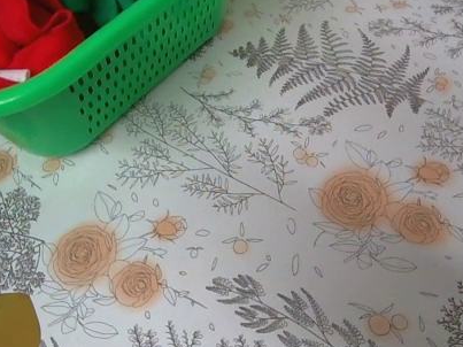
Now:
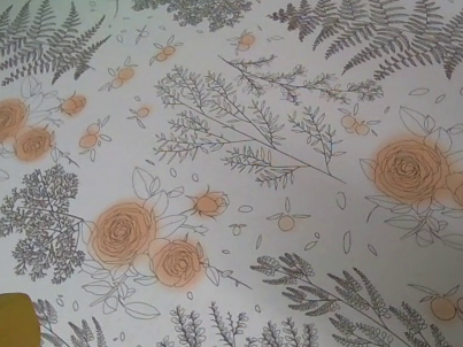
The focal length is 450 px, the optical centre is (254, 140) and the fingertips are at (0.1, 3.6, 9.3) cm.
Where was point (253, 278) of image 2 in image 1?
[209, 298]
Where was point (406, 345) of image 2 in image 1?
out of view
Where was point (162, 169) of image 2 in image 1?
[124, 194]
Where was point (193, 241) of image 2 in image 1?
[152, 263]
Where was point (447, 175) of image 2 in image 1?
[386, 204]
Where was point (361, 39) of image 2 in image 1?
[313, 78]
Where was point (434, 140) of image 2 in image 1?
[376, 172]
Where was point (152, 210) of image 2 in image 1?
[113, 233]
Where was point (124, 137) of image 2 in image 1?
[87, 162]
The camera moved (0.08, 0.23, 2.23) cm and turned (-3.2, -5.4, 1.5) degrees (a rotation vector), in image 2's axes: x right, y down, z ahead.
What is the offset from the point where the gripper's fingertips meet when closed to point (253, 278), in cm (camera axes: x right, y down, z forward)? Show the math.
Same point in image 1: (209, 298)
Lens distortion: small
With the camera's turn undone = (209, 298) rotated by (3.2, 5.4, -1.5) degrees = (256, 270)
Parallax in y = 270 − 278 = -8 px, too small to triangulate
Depth ≈ 23.9 cm
Right of the camera = (x − centre x) × depth ÷ focal length = (253 − 254) × 23.9 ÷ 450 = -0.1 cm
Down from the camera = (y − centre y) × depth ÷ focal length = (278 − 140) × 23.9 ÷ 450 = 7.3 cm
From the fingertips = (right, down, depth) − fingertips = (-0.1, 7.3, 23.9) − (0.1, 3.6, 9.3) = (-0.2, 3.7, 14.6) cm
Would the fingertips close on that exact spot? no
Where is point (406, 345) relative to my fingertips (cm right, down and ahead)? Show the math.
Same point in image 1: out of view, so can't triangulate
Depth ≈ 21.0 cm
Right of the camera = (x − centre x) × depth ÷ focal length = (406 − 254) × 21.0 ÷ 450 = 7.1 cm
Down from the camera = (y − centre y) × depth ÷ focal length = (345 − 140) × 21.0 ÷ 450 = 9.6 cm
From the fingertips = (right, down, depth) − fingertips = (7.1, 9.6, 21.0) − (0.1, 3.6, 9.3) = (7.0, 6.0, 11.7) cm
Would the fingertips close on that exact spot? no
